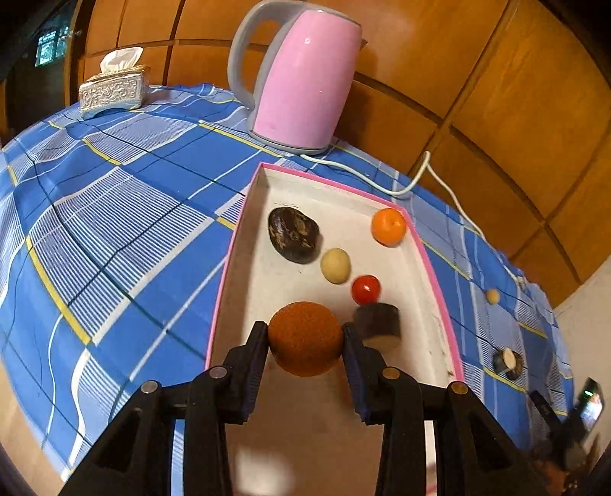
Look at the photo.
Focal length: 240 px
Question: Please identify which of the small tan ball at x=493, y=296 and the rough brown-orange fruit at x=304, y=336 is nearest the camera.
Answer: the rough brown-orange fruit

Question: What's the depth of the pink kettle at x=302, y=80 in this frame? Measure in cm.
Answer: 24.0 centimetres

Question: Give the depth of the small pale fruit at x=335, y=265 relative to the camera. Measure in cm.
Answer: 18.6 centimetres

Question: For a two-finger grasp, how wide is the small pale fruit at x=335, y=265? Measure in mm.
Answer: 26 millimetres

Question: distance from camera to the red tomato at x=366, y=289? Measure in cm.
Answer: 17.9 centimetres

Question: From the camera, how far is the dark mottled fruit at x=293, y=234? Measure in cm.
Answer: 17.9 centimetres

